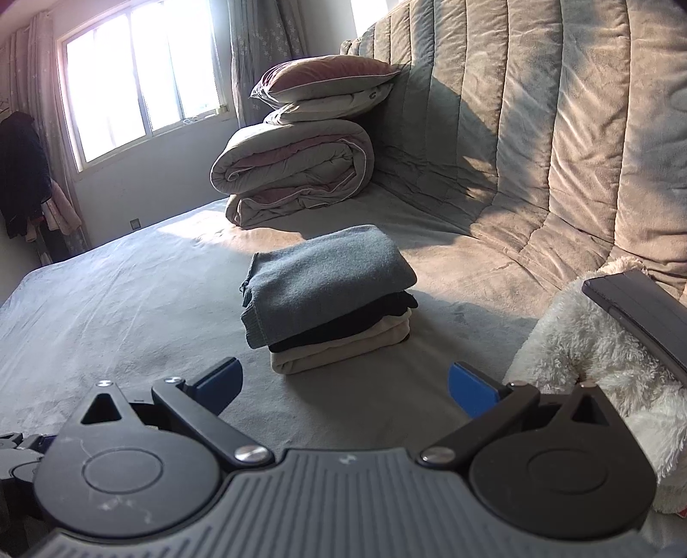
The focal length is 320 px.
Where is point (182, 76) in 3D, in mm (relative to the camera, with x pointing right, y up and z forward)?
(-1309, 1681, 1922)

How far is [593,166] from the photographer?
34.0 centimetres

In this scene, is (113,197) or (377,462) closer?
(377,462)

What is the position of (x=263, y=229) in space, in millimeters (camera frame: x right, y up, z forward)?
(-232, 158, 897)

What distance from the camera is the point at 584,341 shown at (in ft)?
0.820

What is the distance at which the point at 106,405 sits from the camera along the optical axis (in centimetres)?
7.1

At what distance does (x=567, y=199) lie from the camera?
407 mm

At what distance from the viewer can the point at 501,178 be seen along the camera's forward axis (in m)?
0.556

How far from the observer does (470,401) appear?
0.108 metres

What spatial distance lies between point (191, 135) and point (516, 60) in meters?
2.331

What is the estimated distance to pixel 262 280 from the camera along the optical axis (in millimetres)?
393

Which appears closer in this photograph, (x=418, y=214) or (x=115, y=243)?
(x=418, y=214)

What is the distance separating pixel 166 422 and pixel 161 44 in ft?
9.682

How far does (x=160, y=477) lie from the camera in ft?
0.147

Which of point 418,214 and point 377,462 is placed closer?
point 377,462

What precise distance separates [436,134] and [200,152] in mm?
2041

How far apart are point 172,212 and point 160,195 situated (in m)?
0.175

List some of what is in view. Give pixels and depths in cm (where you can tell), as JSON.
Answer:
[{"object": "white plush toy", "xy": [601, 378]}, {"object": "grey knit sweater", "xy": [322, 283], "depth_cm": 36.8}, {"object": "quilted headboard", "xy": [558, 150], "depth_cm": 39.8}]
